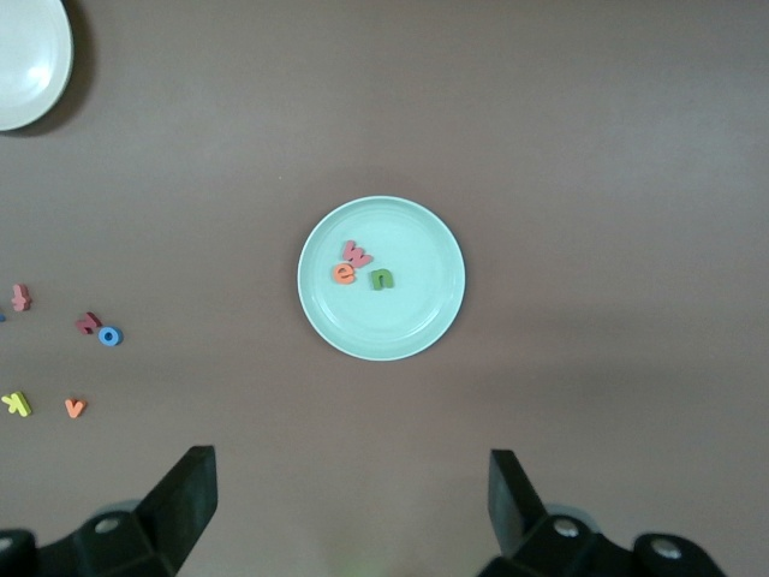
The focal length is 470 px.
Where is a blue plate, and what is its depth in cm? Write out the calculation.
Location: (375, 321)
Endpoints: (298, 278), (464, 278)
Apparent size = 464 - 298 = 166 px
True size ≈ 19.7 cm
Distance from the camera = focal length * true size / apparent size = 470 * 19.7 / 166 = 55.8 cm
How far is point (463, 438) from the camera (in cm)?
61.6
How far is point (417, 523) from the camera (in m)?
0.641
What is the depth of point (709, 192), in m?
0.555
